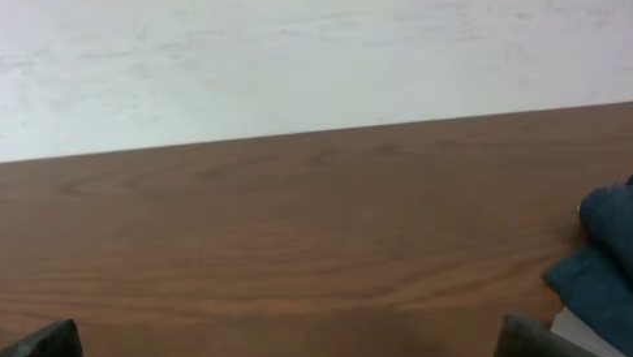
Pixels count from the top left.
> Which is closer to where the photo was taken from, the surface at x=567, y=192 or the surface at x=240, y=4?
The surface at x=567, y=192 sits closer.
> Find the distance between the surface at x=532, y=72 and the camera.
Roughly 23.1 inches from the viewpoint.
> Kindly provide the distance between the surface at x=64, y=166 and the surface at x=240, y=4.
Somewhere around 13.3 inches.
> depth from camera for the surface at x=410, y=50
22.2 inches or so.
